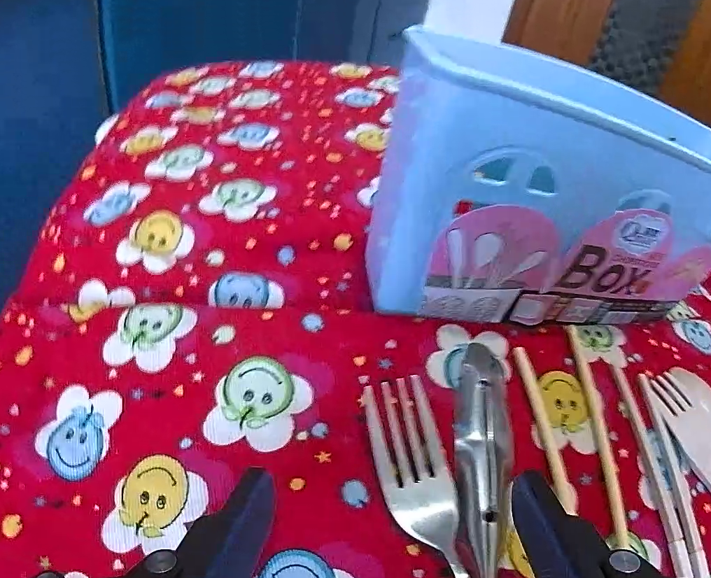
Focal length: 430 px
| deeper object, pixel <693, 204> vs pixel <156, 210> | pixel <156, 210> |
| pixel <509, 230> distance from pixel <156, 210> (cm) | 17.9 |
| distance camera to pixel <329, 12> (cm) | 89.1 |
